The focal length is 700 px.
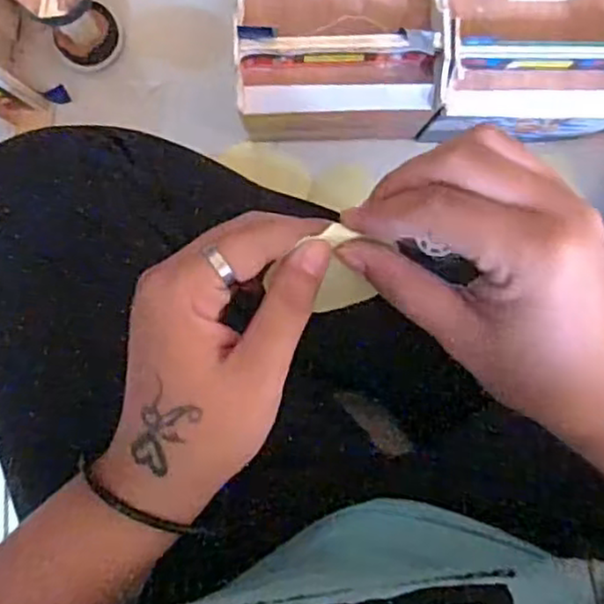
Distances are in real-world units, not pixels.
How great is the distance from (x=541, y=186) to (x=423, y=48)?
7.96 inches

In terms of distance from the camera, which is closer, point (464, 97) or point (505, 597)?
point (505, 597)

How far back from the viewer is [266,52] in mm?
406

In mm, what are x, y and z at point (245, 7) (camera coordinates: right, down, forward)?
(-37, -193, 431)

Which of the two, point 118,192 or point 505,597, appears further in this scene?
point 118,192

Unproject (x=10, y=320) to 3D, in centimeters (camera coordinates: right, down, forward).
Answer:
(-17.6, 0.9, 41.9)

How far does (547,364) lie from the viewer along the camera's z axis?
243 mm

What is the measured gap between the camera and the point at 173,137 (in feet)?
1.756

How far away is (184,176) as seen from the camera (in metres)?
0.407

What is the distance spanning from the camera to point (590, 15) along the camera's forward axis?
1.435ft

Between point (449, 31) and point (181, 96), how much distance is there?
0.749 ft

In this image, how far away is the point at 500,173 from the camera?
0.772 feet

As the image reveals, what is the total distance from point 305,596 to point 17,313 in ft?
0.857

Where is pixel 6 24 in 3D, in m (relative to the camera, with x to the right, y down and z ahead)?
(-0.209, -0.197, 0.460)

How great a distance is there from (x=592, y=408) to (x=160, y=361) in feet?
0.486

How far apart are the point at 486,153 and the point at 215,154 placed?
32.7 cm

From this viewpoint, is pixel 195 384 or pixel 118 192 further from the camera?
pixel 118 192

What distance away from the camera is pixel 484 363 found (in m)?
0.253

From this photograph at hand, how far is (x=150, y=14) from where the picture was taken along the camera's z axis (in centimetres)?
52.8

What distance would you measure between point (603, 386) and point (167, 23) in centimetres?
43.2

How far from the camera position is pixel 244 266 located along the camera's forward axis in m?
0.255
